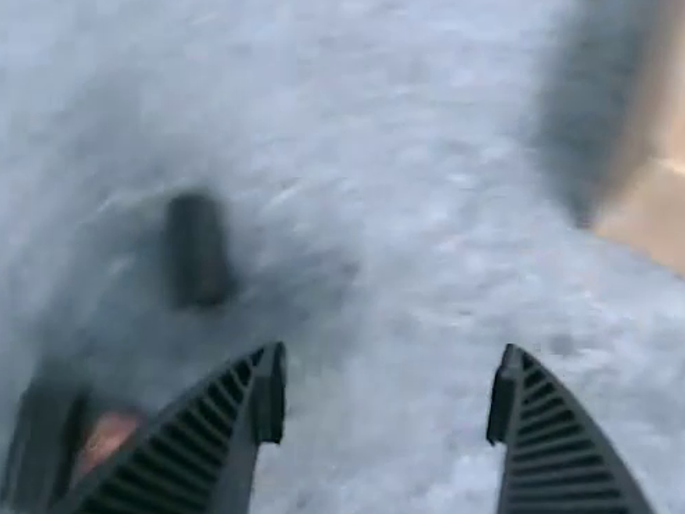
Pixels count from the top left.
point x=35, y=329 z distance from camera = 19.5 cm
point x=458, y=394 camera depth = 18.9 cm
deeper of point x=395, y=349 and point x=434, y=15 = Point x=434, y=15
